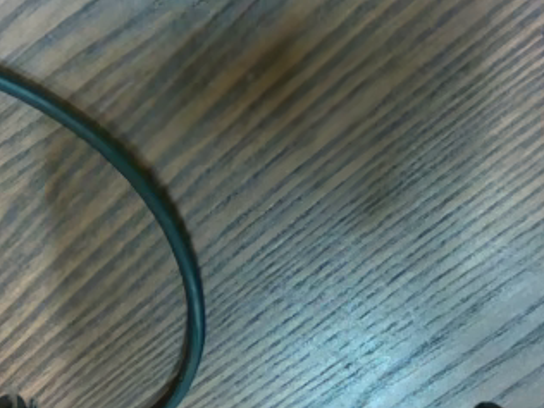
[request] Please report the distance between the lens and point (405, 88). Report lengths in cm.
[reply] 12.0
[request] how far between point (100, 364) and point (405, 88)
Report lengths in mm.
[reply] 100
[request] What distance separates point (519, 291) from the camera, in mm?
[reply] 138
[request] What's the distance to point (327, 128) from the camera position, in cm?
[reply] 12.3
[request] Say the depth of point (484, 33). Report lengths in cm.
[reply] 11.7
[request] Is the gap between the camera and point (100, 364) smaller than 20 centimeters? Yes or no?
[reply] yes
